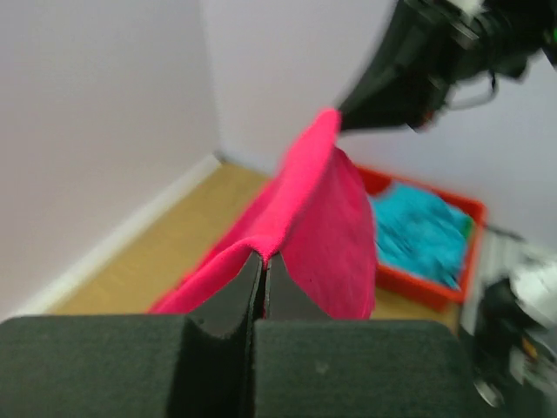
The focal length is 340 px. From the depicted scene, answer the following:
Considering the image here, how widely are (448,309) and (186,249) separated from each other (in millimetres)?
555

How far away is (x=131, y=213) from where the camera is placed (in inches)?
32.32

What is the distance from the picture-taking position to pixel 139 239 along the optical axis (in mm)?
798

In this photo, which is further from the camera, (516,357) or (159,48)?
(159,48)

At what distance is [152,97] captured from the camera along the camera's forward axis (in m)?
0.768

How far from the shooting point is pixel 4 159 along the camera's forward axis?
546 mm

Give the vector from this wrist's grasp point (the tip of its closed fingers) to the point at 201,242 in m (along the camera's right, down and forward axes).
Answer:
(-0.177, 0.049, 0.641)

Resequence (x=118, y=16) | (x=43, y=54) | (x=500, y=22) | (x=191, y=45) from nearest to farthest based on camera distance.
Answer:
(x=500, y=22)
(x=43, y=54)
(x=118, y=16)
(x=191, y=45)

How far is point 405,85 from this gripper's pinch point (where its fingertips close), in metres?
0.214

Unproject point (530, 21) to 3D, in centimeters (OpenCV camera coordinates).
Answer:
(21.1, -16.2, 28.5)

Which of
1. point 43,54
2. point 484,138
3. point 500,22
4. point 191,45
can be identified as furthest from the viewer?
point 191,45

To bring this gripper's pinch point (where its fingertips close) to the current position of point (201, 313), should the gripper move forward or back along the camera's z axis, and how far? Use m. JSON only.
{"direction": "back", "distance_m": 0.069}

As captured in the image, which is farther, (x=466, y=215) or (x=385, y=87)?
(x=466, y=215)

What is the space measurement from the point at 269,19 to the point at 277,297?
0.806m

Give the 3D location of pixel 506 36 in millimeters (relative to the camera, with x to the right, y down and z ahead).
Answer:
(188, -147, 281)

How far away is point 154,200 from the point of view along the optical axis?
87.4cm

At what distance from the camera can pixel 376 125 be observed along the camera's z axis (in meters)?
0.319

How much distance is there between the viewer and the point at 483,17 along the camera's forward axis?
10.68 inches

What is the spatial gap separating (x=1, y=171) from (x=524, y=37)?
2.343 feet

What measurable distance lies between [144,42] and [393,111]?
61.5cm

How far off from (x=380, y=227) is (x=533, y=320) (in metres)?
0.304

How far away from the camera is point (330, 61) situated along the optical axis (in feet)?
2.461

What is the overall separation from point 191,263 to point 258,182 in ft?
1.044

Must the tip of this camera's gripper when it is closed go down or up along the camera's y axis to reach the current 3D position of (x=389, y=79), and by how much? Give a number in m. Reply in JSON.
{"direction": "up", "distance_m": 0.128}

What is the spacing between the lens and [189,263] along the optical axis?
0.743m

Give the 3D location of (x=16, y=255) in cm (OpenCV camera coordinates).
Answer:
(-47.7, 7.7, 60.9)

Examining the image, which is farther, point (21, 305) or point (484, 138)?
point (484, 138)
